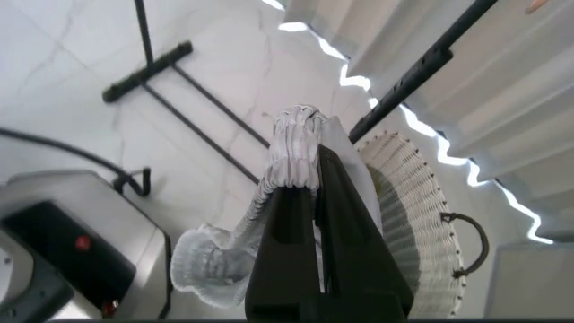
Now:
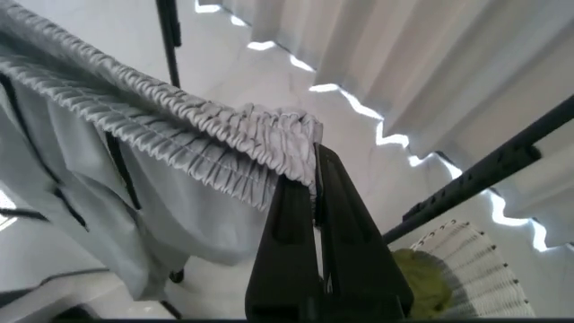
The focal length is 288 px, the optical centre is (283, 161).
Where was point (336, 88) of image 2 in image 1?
[306, 28]
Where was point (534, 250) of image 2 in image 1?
[468, 186]
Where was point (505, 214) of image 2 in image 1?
[448, 154]
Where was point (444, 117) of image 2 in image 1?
[402, 59]
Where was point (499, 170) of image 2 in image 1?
[422, 73]
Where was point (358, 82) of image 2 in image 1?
[327, 23]
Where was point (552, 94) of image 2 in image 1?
[495, 38]
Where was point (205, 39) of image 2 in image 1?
out of view
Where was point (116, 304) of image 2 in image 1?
[85, 202]
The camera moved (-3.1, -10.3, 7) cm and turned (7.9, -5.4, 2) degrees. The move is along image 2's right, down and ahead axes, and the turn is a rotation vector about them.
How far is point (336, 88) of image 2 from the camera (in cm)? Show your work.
Match in image 1: (306, 28)
Lens distortion: small
Corrected for the turn = (306, 28) rotated by (-7.9, 5.4, -2) degrees = (328, 71)
Disparity in y = 71 − 88 = -17 px
Pixels from centre = 71 − 161 = -90 px
Depth = (focal length × move down − pixels from centre × move ahead) ÷ disparity = (288 × (-10.3) − (-90) × 7) ÷ (-17) = (-2966.4 − (-630)) ÷ (-17) = -2336.4 ÷ (-17) = 137.4 cm
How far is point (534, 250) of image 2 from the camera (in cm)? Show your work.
Match in image 1: (468, 186)
Lens distortion: too large to triangulate
Depth ≈ 113.1 cm
